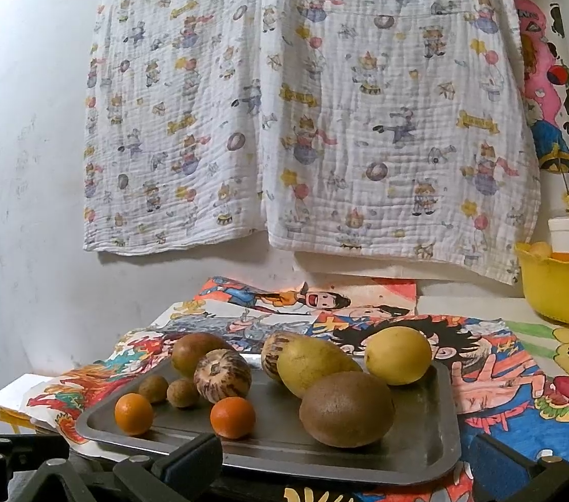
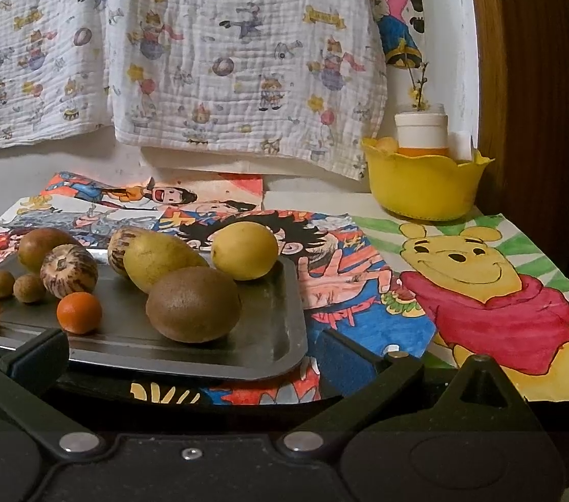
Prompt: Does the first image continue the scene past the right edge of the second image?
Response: No.

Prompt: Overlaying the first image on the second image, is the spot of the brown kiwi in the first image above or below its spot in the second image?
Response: Below.

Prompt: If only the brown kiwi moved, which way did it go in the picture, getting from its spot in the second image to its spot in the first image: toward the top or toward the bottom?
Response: Toward the bottom.

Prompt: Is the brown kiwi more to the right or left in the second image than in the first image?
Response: Left.

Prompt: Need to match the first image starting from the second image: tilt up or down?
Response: Up.

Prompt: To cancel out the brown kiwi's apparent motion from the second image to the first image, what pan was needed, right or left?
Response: Right.

